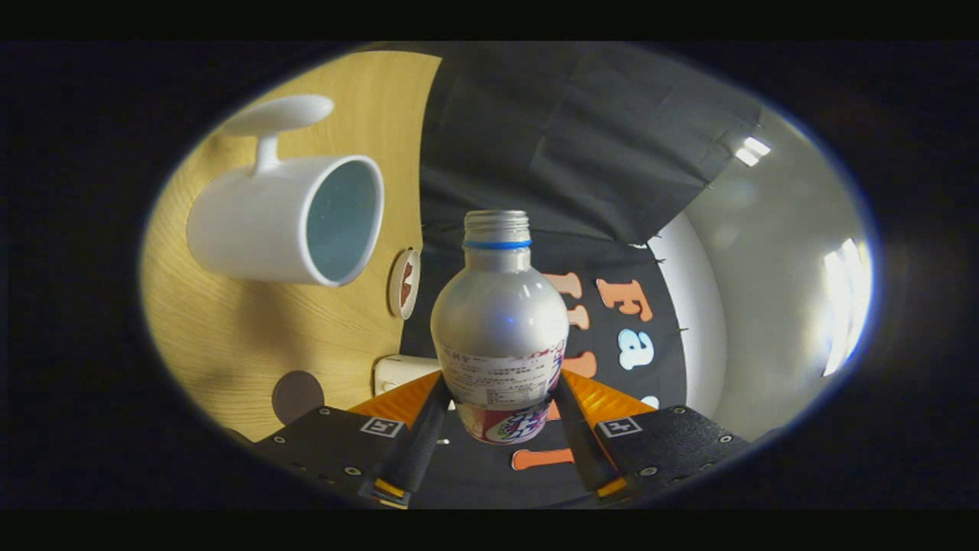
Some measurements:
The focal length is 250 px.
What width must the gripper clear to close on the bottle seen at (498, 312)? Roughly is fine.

Approximately 6 cm

